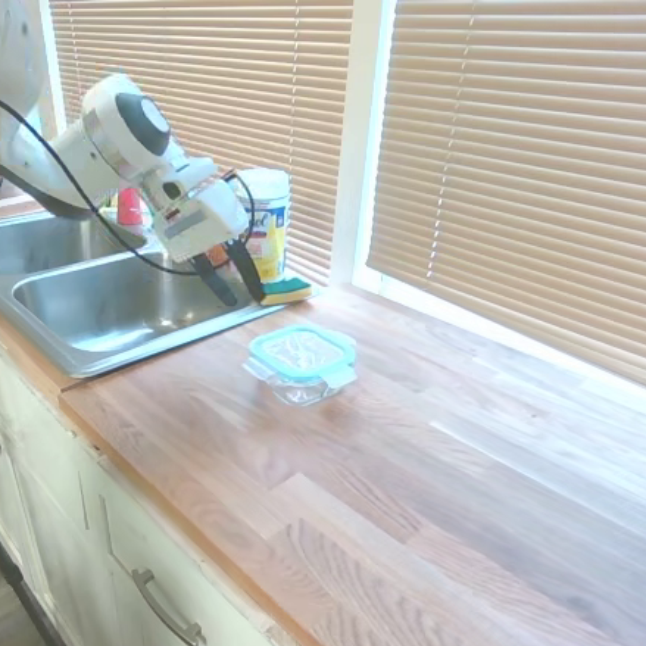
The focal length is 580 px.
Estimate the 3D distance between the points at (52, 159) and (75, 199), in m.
0.051
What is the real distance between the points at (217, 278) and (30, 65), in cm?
44.0
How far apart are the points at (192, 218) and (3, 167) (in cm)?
26.0
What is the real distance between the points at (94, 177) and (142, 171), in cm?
5.7
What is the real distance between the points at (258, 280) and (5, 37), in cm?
44.0
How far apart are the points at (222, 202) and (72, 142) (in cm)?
19.2
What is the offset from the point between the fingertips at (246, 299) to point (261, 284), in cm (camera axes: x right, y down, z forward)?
2.0, -1.6, -4.6
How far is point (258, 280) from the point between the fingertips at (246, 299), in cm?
5.6
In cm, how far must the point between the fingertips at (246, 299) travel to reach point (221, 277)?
5.8
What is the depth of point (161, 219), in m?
0.858
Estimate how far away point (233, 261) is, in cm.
79.9
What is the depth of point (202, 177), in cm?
73.9
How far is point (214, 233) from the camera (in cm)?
77.3
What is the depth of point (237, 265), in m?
0.798
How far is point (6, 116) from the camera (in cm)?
52.7
